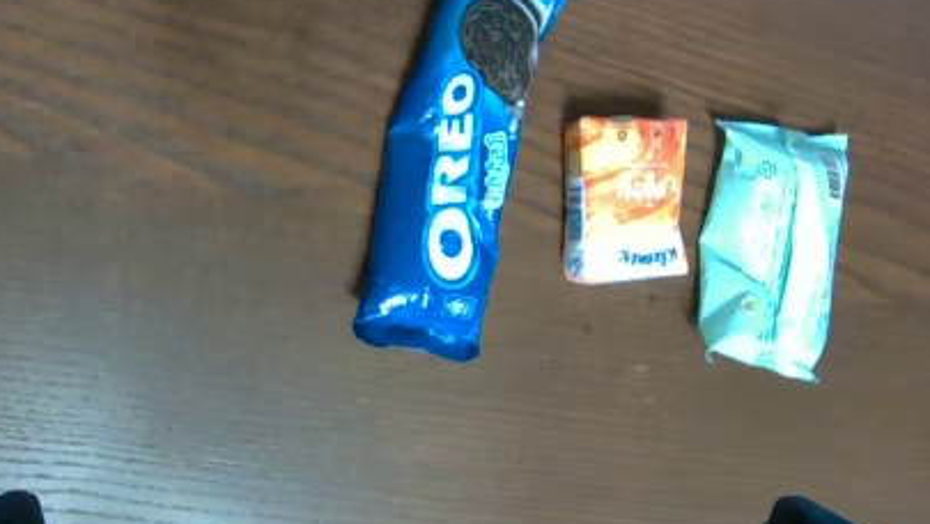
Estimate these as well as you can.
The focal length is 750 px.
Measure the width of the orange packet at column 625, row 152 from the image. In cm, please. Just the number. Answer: 5.1
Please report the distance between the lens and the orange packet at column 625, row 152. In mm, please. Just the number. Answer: 330
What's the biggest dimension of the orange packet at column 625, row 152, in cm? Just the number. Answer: 7.2
